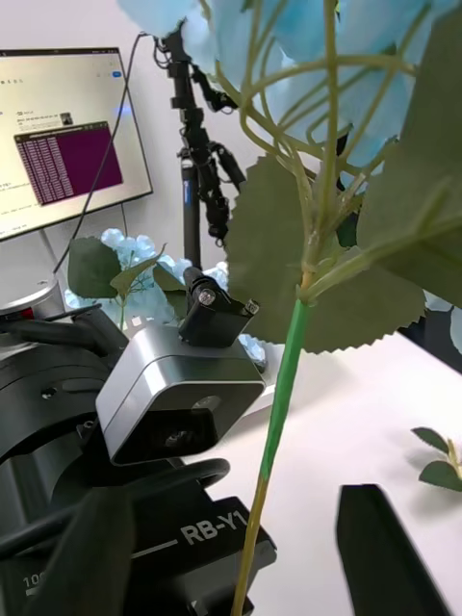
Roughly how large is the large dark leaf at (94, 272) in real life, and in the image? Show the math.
Real size ≈ 8.9 cm
Edges: (94, 238), (94, 297)
Size in pixels = 297 − 238 = 59 px
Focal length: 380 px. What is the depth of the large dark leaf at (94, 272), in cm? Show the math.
Depth = focal length × real size ÷ size in pixels = 380 × 8.9 ÷ 59 = 57.3 cm
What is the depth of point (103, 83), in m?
1.54
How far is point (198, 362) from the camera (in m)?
0.12
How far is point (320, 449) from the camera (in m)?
0.45
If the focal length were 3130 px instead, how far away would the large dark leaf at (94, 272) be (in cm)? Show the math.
Depth = focal length × real size ÷ size in pixels = 3130 × 8.9 ÷ 59 = 472.2 cm
